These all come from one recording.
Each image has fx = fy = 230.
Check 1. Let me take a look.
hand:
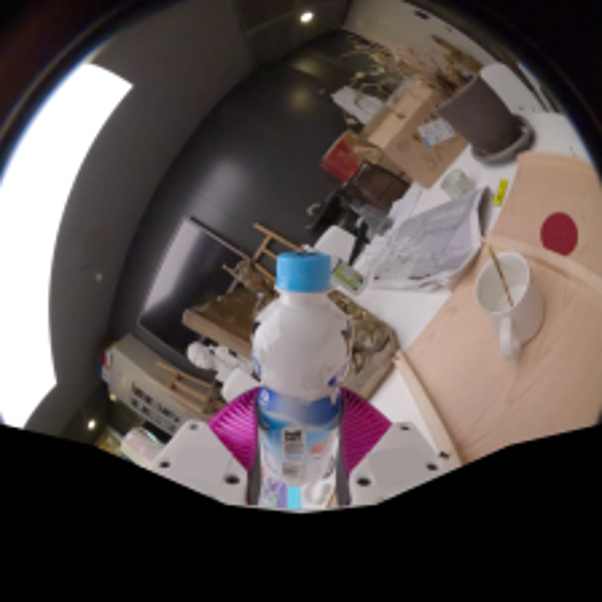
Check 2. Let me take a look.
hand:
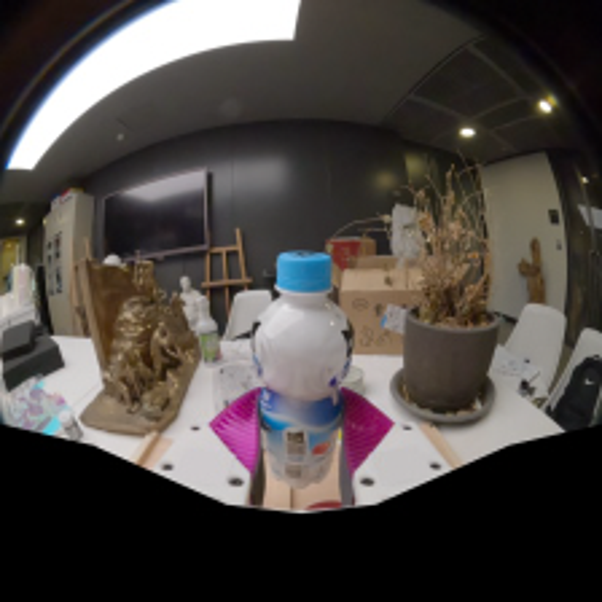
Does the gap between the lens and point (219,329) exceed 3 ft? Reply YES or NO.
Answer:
YES
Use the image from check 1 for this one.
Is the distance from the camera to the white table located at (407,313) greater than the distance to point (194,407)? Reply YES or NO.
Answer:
NO
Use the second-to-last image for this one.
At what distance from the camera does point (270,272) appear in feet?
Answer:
7.8 ft
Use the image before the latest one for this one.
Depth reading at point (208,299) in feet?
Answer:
7.9 ft
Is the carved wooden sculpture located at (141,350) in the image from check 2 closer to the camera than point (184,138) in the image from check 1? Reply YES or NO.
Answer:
YES
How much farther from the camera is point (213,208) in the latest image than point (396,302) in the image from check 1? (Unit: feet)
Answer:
5.5 ft
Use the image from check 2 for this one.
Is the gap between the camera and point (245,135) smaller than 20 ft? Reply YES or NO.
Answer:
YES
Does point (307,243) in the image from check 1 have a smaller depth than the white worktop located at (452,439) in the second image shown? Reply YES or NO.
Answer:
NO
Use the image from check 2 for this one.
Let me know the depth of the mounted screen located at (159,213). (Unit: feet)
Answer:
6.8 ft
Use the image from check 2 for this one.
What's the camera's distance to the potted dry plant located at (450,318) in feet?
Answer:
1.3 ft
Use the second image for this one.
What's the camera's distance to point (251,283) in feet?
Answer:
7.6 ft
